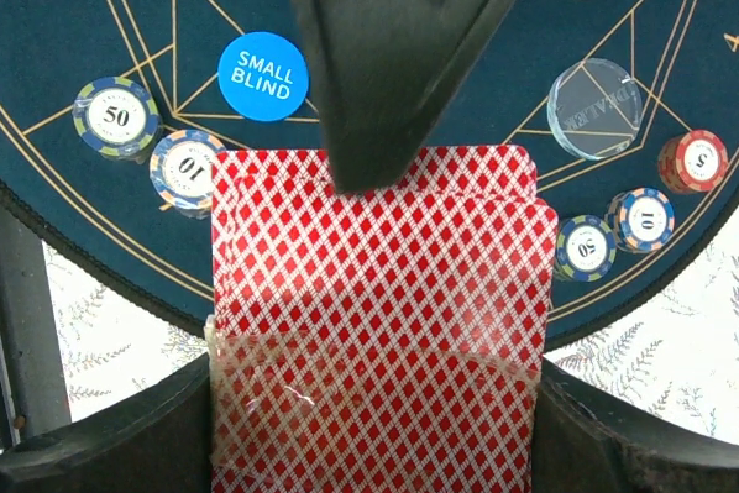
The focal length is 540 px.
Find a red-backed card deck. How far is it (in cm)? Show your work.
Position in the image: (396, 274)
Edge pixels: (217, 359), (538, 363)
Size in the image = √((538 - 217)² + (363 - 359)²) = 321 px
Physical size ≈ 6.3 cm
Distance = focal length · physical size / size in the image = 540 · 6.3 / 321 = 10.6 cm
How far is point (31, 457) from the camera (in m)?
0.067
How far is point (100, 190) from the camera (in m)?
0.285
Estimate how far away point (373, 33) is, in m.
0.091
